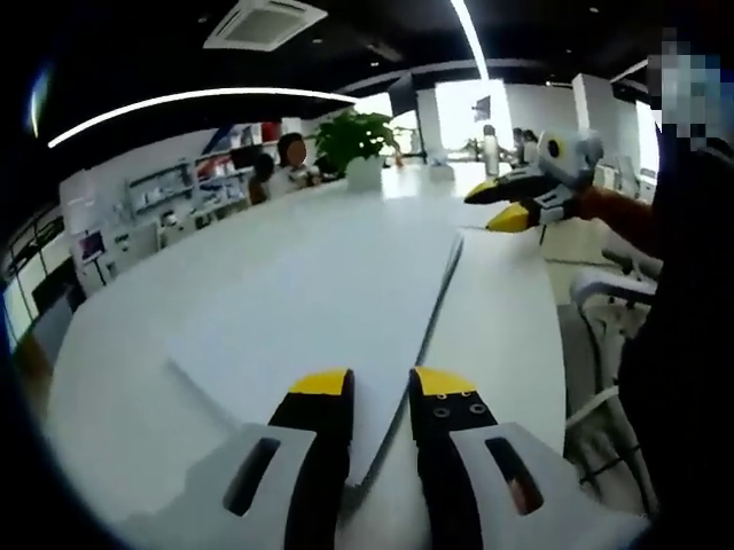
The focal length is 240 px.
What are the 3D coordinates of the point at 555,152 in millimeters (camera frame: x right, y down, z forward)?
(214, -139, 212)

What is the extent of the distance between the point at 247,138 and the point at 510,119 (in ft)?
19.656

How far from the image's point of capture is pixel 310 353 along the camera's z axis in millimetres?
139

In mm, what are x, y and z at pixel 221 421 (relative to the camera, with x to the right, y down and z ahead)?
(-96, 94, 103)

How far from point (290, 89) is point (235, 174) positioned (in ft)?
7.143

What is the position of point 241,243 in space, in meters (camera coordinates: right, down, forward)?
(-0.303, -0.054, 0.473)

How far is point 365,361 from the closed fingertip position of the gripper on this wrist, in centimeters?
0.8

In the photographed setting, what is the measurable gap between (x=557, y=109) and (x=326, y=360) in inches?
245.21

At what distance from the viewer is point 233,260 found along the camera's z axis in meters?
0.370

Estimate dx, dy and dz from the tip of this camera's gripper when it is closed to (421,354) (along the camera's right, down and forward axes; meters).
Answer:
(0.030, 0.007, 0.027)

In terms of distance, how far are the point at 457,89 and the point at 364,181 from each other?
533.8 cm

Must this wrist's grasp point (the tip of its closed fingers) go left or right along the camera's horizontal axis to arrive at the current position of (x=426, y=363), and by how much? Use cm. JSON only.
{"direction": "right", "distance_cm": 3.2}

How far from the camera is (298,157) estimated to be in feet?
5.342

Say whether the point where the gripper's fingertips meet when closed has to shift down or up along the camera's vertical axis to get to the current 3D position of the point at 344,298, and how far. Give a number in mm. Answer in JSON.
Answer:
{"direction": "up", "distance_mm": 26}

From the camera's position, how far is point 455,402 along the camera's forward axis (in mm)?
79

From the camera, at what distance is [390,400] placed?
106mm

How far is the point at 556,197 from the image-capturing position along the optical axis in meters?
0.221

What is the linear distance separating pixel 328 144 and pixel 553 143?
74.4cm

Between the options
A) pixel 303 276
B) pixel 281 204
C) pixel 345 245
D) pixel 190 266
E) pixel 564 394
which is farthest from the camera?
pixel 281 204

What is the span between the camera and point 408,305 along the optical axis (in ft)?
0.574

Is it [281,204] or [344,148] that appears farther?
[281,204]

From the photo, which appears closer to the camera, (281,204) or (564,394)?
(564,394)

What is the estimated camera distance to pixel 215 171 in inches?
157.94

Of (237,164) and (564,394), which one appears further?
(237,164)

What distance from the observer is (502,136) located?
13.901 feet

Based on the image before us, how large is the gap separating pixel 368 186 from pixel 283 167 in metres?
1.133

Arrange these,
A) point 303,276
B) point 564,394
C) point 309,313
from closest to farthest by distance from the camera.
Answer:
1. point 564,394
2. point 309,313
3. point 303,276
